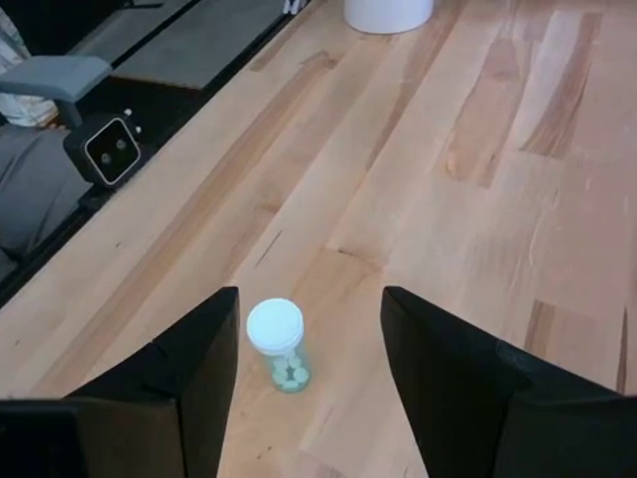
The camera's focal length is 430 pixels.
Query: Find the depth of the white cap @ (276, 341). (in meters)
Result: It's 0.195 m away.
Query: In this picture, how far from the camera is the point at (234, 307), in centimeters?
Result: I'd estimate 9.3 cm.
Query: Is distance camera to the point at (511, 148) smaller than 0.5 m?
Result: yep
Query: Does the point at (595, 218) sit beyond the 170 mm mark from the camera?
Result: yep
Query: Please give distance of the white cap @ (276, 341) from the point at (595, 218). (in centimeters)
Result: Straight line: 23.5 cm.
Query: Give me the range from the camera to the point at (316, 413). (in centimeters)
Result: Roughly 23.3 cm.
